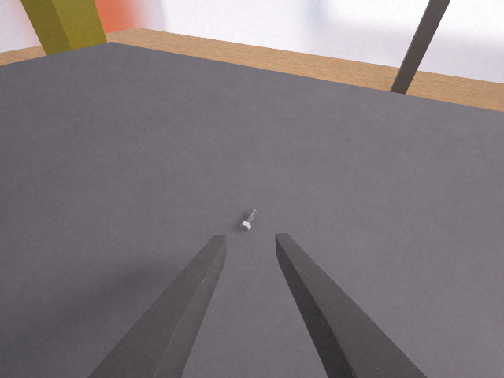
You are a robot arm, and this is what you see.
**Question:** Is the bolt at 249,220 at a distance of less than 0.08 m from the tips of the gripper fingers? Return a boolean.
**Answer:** true

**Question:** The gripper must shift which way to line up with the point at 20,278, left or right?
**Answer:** The point at 20,278? left.

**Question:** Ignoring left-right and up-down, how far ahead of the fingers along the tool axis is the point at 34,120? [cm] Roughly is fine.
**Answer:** Roughly 19 cm.

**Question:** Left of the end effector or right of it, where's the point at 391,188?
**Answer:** Hmm, right.

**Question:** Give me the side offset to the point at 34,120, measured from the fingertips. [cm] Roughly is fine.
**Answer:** Roughly 29 cm left.

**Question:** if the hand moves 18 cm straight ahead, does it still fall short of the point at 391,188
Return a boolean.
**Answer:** false

